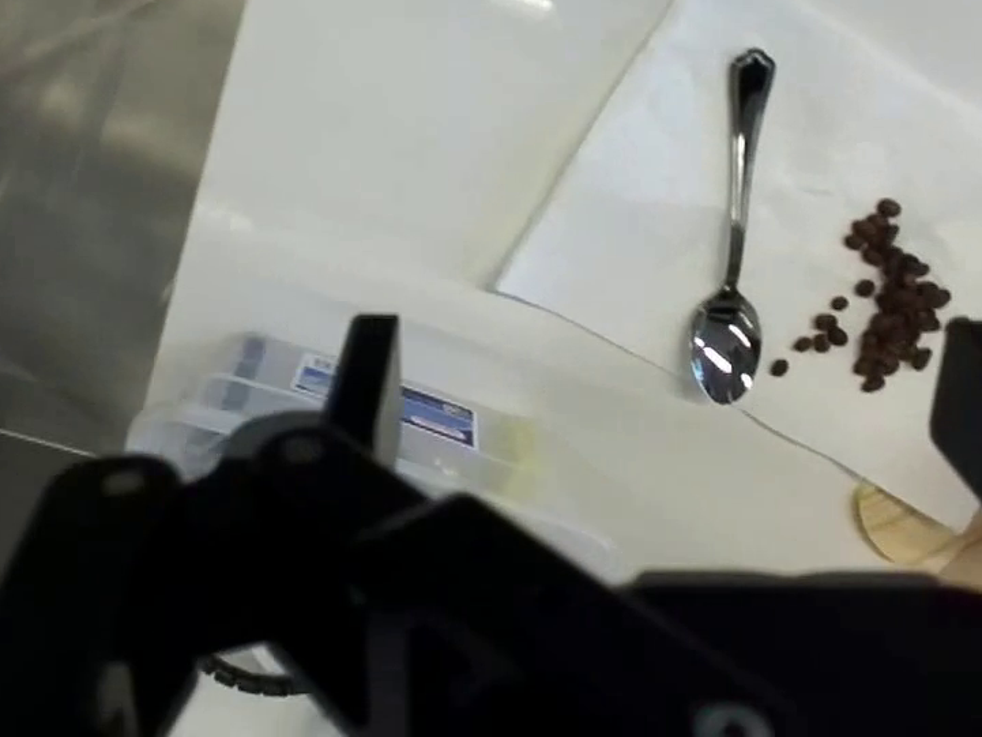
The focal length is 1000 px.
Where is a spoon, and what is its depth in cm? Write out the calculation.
Position in the image: (744, 164)
Edge pixels: (722, 404), (739, 57)
Size in pixels = sqrt((739 - 722)^2 + (404 - 57)^2) = 347 px
Actual size: about 16.7 cm
Depth = focal length * actual size / size in pixels = 1000 * 16.7 / 347 = 48.1 cm
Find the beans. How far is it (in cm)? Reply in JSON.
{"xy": [900, 301], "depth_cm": 47.4}
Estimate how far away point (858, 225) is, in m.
0.46
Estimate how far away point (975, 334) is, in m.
0.15
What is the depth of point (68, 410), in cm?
51.3
